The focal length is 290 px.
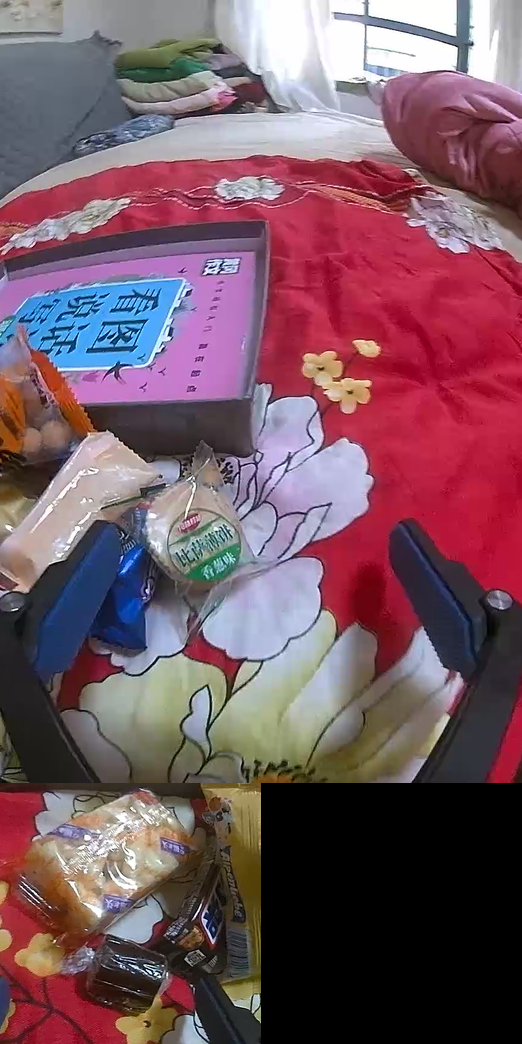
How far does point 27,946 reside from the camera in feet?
0.402

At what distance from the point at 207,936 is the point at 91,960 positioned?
57mm

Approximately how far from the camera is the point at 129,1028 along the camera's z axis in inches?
4.80

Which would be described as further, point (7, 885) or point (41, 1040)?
point (7, 885)

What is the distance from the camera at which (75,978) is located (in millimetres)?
124

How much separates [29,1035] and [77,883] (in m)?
0.066

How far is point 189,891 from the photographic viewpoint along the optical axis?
0.497 feet

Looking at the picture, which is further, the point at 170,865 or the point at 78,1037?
the point at 170,865

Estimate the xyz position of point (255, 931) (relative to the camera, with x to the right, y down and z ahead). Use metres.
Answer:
(0.059, 0.009, 0.127)

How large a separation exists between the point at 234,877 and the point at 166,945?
4.4 cm

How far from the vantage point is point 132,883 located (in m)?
0.127

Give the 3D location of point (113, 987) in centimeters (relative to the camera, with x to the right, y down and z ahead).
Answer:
(-0.7, 3.0, 11.6)

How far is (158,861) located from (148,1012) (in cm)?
7.1

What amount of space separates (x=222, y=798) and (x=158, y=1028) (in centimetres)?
11.1

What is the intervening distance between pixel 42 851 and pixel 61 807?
0.046 m

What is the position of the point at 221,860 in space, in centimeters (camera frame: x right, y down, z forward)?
(4.5, -2.6, 13.7)

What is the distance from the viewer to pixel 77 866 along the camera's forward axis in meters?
0.118

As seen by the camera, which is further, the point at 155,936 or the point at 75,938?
the point at 155,936

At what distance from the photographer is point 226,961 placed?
146 mm

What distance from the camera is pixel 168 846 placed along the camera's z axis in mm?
140

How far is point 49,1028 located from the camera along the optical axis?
0.111m
